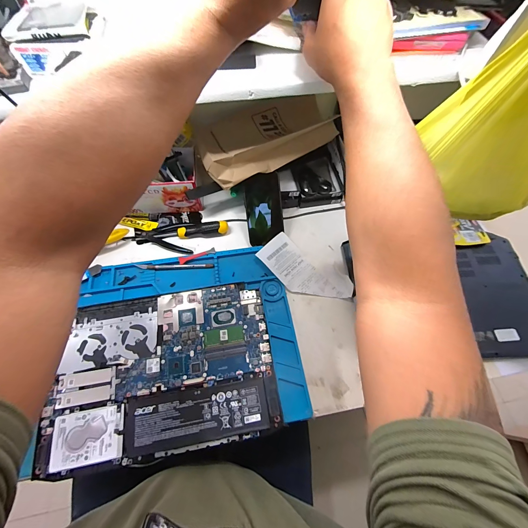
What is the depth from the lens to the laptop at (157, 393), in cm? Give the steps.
Opposite edges: (37, 429), (277, 388)
True size across the view ≈ 40.2 cm
Apparent size = √((277 - 37)² + (429 - 388)²) = 243 px
Focal length ≈ 250 px
Distance from the camera = focal length · true size / apparent size = 250 · 40.2 / 243 = 41.4 cm
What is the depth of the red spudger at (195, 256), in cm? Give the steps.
Opposite edges: (178, 261), (215, 251)
True size across the view ≈ 7.9 cm
Apparent size = √((215 - 178)² + (261 - 251)²) = 38 px
Distance from the camera = focal length · true size / apparent size = 250 · 7.9 / 38 = 52.0 cm
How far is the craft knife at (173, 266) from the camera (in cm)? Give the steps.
Opposite edges: (133, 266), (214, 266)
True size across the view ≈ 16.3 cm
Apparent size = 214 - 133 = 81 px
Distance from the camera = focal length · true size / apparent size = 250 · 16.3 / 81 = 50.3 cm
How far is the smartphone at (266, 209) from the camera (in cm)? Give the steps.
Opposite edges: (259, 173), (267, 243)
True size across the view ≈ 14.4 cm
Apparent size = √((267 - 259)² + (243 - 173)²) = 70 px
Distance from the camera = focal length · true size / apparent size = 250 · 14.4 / 70 = 51.4 cm
